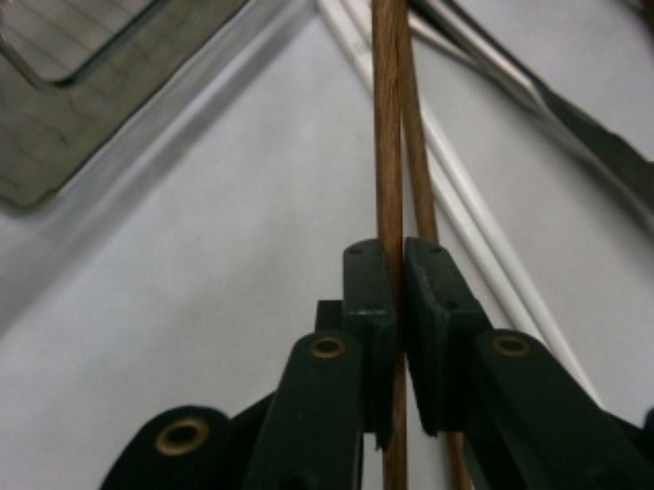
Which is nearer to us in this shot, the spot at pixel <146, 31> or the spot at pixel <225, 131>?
The spot at pixel <146, 31>.
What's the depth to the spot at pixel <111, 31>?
5.0 inches.
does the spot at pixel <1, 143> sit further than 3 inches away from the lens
Yes.
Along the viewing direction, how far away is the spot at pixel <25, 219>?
5.8 inches.
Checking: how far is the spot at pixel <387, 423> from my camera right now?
2.9 inches.
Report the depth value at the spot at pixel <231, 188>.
6.1 inches.
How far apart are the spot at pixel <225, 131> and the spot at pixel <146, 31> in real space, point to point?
1.5 inches.
